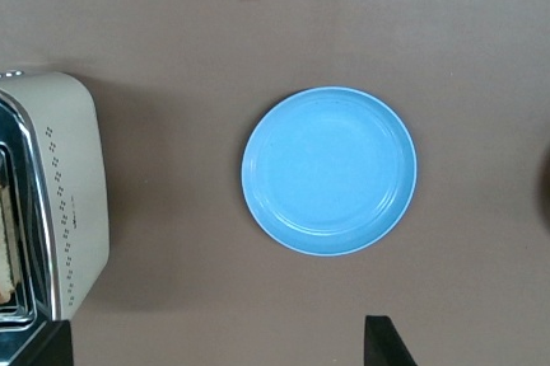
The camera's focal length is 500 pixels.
Please tell me the depth of the toaster seen at (18, 127) as seen from the camera. Tell me briefly. It's about 15.1 inches away.
Please tell me the depth of the blue plate seen at (330, 156) as seen from the camera. Tell me briefly. It's about 22.4 inches away.
I'm about to grab the blue plate seen at (330, 156). How wide is it? Tell me briefly. Best guess: 7.8 inches.
